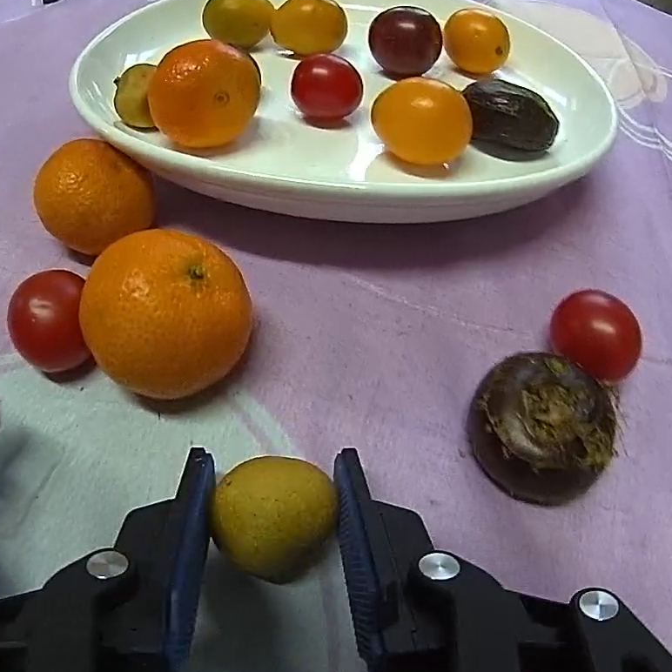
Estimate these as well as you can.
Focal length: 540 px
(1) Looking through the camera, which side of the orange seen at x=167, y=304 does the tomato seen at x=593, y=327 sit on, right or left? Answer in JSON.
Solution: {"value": "right"}
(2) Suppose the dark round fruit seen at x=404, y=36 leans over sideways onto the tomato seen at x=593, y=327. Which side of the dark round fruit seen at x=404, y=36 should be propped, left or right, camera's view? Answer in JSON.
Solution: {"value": "right"}
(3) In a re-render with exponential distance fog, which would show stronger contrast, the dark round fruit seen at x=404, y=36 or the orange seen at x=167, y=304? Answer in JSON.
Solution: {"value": "the orange"}
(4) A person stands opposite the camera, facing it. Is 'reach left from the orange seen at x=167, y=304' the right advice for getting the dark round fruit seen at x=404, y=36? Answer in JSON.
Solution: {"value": "yes"}
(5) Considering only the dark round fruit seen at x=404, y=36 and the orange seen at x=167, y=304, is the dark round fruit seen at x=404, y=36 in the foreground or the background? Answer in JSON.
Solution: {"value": "the background"}
